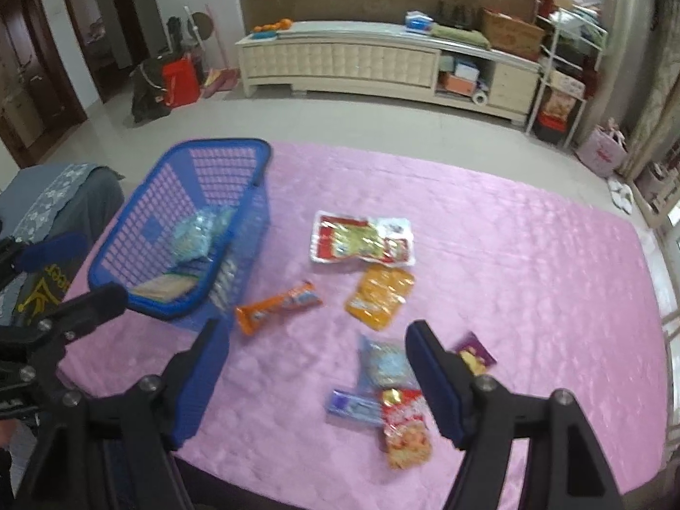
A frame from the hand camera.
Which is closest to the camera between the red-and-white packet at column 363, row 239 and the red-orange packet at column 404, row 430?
the red-orange packet
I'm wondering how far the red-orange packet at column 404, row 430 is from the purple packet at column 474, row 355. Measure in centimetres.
12.7 centimetres
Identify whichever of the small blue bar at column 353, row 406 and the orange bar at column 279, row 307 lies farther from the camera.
the orange bar
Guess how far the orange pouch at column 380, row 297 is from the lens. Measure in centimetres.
36.4 centimetres
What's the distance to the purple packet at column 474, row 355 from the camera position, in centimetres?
30.5 centimetres
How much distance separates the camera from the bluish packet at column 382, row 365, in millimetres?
302 millimetres
